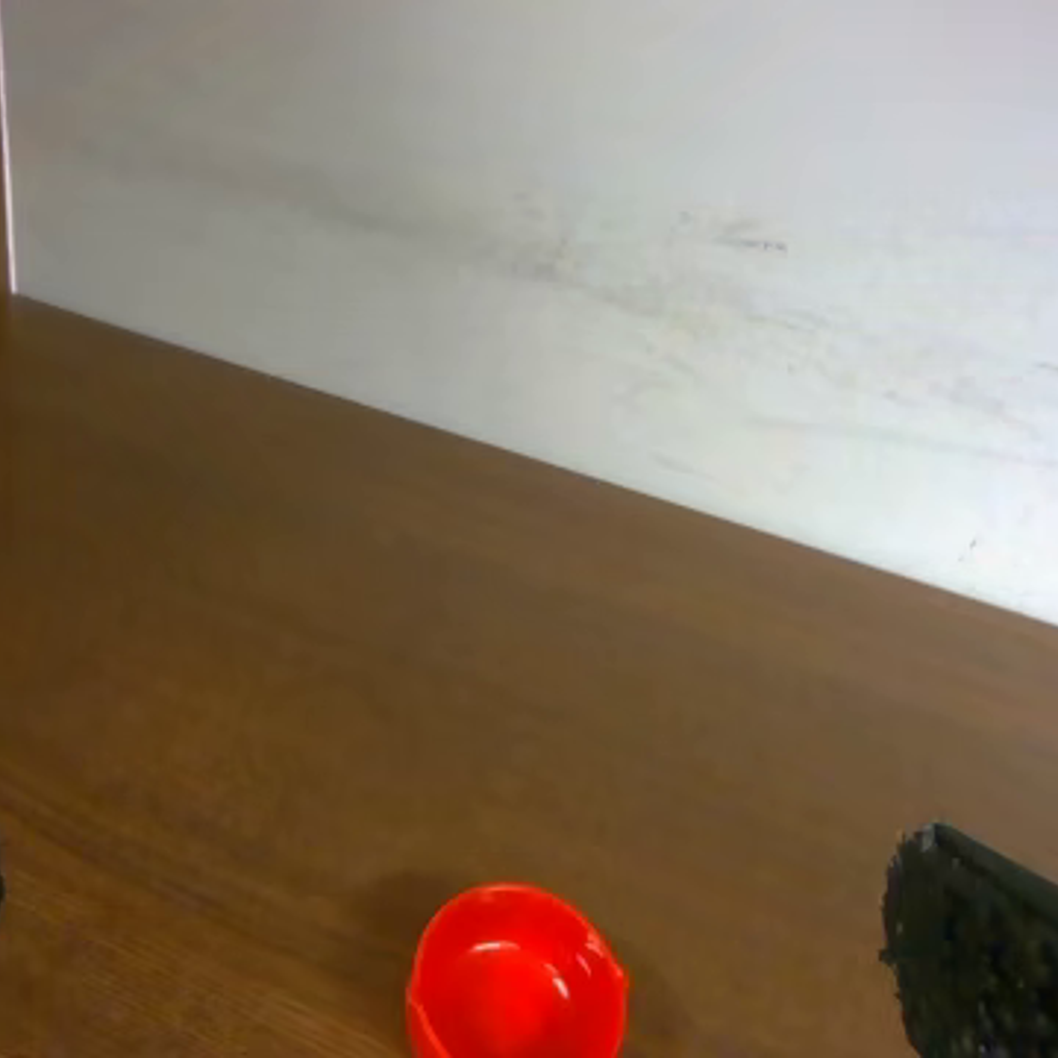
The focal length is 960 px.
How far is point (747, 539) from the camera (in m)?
0.601
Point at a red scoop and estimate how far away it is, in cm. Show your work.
Pixel: (521, 983)
Edge pixels: (412, 971), (621, 971)
Size in the image = 621 - 412 = 209 px
Physical size ~ 5.9 cm
Distance from the camera = focal length * physical size / size in the image = 960 * 5.9 / 209 = 27.1 cm
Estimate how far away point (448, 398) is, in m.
0.651
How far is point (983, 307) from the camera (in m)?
0.529
